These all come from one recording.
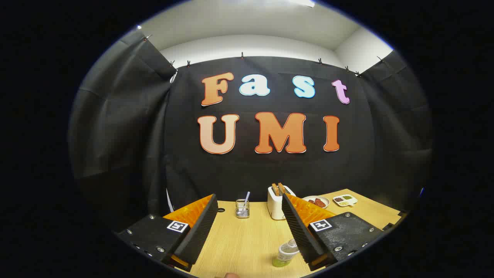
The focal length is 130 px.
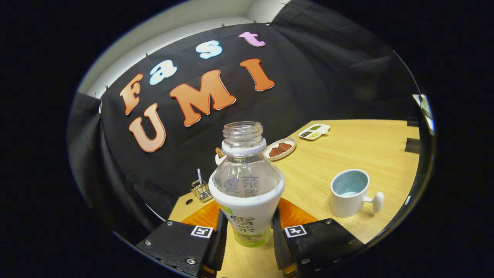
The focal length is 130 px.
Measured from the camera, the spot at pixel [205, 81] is 69.4 centimeters away.
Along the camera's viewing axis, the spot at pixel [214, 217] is 9.3 centimeters out.
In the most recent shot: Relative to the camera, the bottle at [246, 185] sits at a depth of 8.1 centimeters.
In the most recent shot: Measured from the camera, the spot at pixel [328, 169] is 35.2 centimeters away.
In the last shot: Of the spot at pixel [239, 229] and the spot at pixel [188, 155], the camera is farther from the spot at pixel [188, 155].
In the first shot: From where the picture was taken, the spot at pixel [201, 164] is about 85.8 centimeters away.
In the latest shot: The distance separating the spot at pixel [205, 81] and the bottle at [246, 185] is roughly 84.1 centimeters.
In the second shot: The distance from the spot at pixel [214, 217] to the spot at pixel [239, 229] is 3.5 centimeters.
